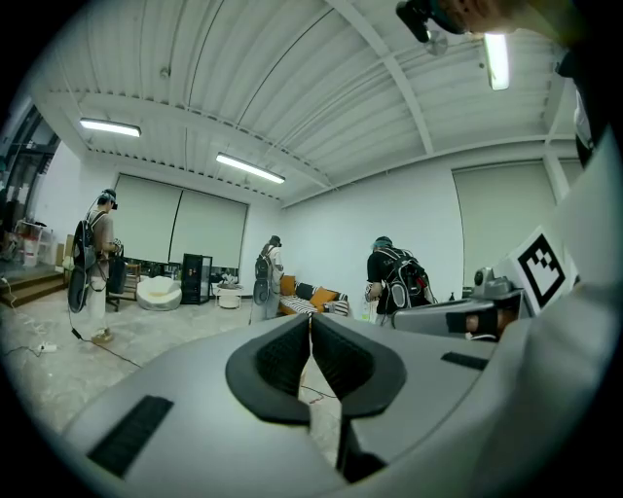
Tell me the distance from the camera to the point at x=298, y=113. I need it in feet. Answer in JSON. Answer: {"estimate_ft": 4.7}
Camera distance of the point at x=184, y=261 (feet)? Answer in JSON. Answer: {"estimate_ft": 8.0}
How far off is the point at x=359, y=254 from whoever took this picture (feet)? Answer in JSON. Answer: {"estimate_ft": 7.7}
